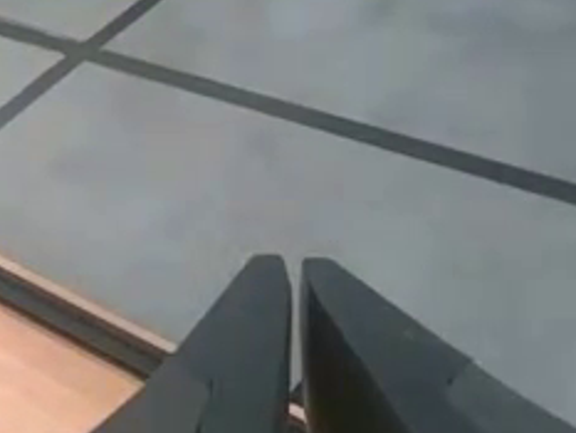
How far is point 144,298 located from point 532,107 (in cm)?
112.3

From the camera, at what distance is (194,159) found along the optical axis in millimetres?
2035

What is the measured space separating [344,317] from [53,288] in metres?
0.579

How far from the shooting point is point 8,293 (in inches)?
24.90

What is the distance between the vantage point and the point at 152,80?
229.3 centimetres

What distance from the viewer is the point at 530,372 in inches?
60.89

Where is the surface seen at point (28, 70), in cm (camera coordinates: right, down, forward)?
(-78.5, -44.0, 235.9)

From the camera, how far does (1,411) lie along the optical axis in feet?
1.842

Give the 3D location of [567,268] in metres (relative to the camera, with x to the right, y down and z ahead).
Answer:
(0.571, 0.104, 1.728)

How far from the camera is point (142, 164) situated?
79.76 inches

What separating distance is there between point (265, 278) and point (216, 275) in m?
1.660

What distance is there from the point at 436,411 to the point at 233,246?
1.748m

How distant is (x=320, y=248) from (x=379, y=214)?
17.3 centimetres

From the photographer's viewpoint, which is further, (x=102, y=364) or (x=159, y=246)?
(x=159, y=246)

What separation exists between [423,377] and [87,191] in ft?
6.417

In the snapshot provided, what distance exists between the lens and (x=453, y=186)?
1.928 meters

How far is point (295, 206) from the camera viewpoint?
1.899 metres

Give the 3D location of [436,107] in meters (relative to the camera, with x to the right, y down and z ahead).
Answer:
(0.384, -0.289, 2.151)

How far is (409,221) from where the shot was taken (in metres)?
1.851
